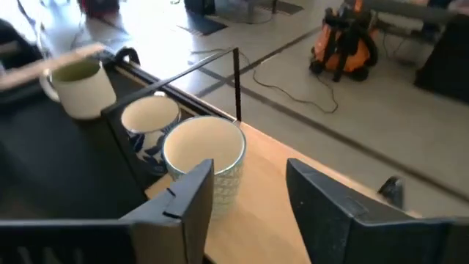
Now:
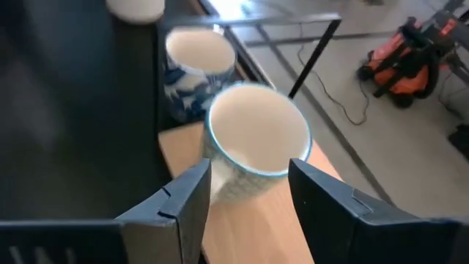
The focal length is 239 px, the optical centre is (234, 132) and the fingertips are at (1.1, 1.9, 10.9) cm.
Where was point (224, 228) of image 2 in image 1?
[221, 237]
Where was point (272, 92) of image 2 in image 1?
[207, 118]
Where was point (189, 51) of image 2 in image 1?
[142, 119]
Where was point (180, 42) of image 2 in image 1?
[133, 116]
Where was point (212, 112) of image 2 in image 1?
[165, 152]
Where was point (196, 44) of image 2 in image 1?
[145, 111]
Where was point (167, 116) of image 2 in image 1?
[147, 175]
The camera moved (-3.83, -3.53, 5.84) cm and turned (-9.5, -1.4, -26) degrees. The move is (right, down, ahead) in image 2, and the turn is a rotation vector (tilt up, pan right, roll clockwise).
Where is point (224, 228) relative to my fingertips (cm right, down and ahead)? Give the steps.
Same point in image 1: (221, 237)
Lens distortion: small
Corrected for the turn = (221, 237) rotated by (9.5, 1.4, 26) degrees = (193, 180)
Parallax in y = 180 - 228 = -48 px
Pixels from centre = 180 - 132 = 48 px
Depth = (focal length * move down - pixels from centre * move ahead) / parallax = (239 * (-3.53) - 48 * 5.84) / (-48) = (-843.67 - 280.32) / (-48) = -1123.99 / (-48) = 23.4 cm
Right of the camera = (x - centre x) * depth / focal length = (224 - 234) * 23.4 / 239 = -1.0 cm
Down from the camera = (y - centre y) * depth / focal length = (228 - 132) * 23.4 / 239 = 9.4 cm
Offset = (right, down, depth) - fingertips = (-1.0, 9.4, 23.4) - (1.1, 1.9, 10.9) = (-2.1, 7.5, 12.5) cm
Would closing now pinch that exact spot? no
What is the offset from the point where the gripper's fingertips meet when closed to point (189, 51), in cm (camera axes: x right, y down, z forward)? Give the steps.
Same point in image 1: (142, 119)
Lens distortion: small
Corrected for the turn = (142, 119) rotated by (9.5, 1.4, 26) degrees = (170, 41)
Parallax in x = 170 - 189 = -19 px
Pixels from centre = 170 - 234 = -64 px
Depth = (focal length * move right - pixels from centre * move ahead) / parallax = (239 * (-3.83) - (-64) * 5.84) / (-19) = (-915.37 - (-373.76)) / (-19) = -541.61 / (-19) = 28.5 cm
Right of the camera = (x - centre x) * depth / focal length = (189 - 234) * 28.5 / 239 = -5.4 cm
Down from the camera = (y - centre y) * depth / focal length = (51 - 132) * 28.5 / 239 = -9.7 cm
Offset = (right, down, depth) - fingertips = (-5.4, -9.7, 28.5) - (1.1, 1.9, 10.9) = (-6.5, -11.6, 17.6) cm
Would closing now pinch that exact spot? no
